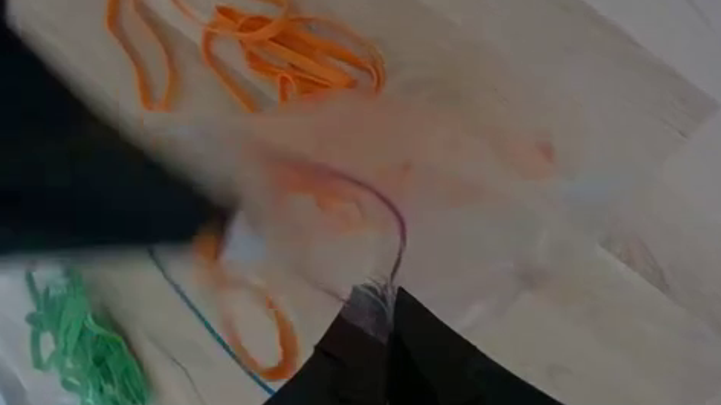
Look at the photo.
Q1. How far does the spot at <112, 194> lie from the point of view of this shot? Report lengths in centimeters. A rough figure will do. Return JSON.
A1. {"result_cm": 11}

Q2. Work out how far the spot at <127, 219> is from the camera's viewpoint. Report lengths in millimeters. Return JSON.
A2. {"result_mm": 108}

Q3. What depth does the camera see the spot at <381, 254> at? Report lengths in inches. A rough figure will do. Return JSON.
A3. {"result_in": 11}

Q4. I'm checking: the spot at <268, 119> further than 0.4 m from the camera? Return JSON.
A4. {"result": false}

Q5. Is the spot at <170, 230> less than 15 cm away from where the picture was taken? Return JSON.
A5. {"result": true}

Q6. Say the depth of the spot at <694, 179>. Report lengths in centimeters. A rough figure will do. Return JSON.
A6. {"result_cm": 25}

